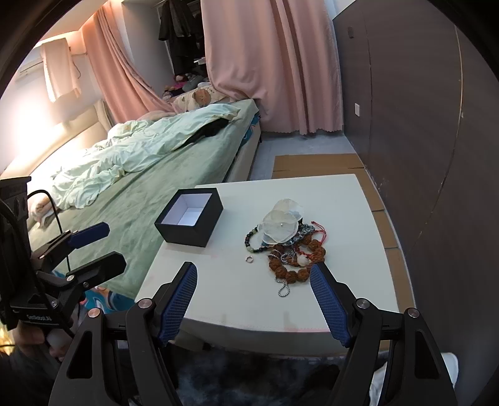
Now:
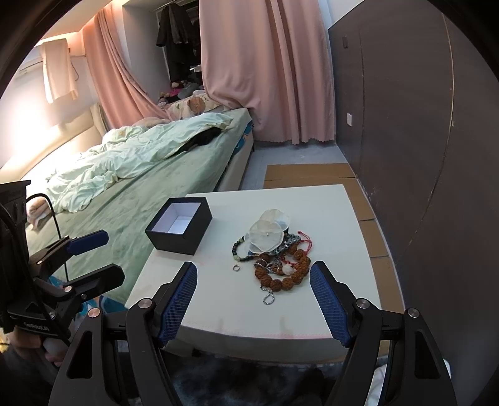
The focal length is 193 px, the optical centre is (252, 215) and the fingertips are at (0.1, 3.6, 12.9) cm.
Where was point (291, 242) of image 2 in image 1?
[305, 233]
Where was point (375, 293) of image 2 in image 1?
[388, 285]
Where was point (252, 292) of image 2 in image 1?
[266, 284]
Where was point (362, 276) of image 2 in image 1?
[376, 268]
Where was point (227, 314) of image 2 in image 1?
[241, 308]
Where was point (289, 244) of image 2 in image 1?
[304, 234]
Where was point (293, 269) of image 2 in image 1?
[308, 260]
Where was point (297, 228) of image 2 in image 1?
[311, 218]
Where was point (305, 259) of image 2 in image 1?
[320, 249]
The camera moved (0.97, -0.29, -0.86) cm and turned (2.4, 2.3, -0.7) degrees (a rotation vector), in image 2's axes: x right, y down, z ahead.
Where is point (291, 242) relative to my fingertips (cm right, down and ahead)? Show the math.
Match in image 1: (305, 233)
Lens distortion: small
Corrected for the turn = (305, 233) rotated by (-2.4, -2.3, 0.7) degrees = (297, 242)
Parallax in x = 297 - 291 = 6 px, too small to triangulate
Depth by eye ≈ 31.8 cm
Right of the camera ≈ 6.5 cm
Down from the camera ≈ 4.6 cm
From the fingertips = (right, down, depth) - fingertips = (6.5, 4.6, 31.8) - (0.1, 3.6, 12.9) = (6.4, 1.0, 18.9) cm
If I closed now, would that point be between the fingertips? no
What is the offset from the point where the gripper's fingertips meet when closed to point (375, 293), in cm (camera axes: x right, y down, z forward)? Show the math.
Match in image 1: (388, 285)
Lens distortion: too large to triangulate
Depth by eye ≈ 22.9 cm
Right of the camera ≈ 18.4 cm
Down from the camera ≈ 11.8 cm
From the fingertips = (right, down, depth) - fingertips = (18.4, 11.8, 22.9) - (0.1, 3.6, 12.9) = (18.3, 8.2, 10.0) cm
If I closed now, would that point be between the fingertips? no
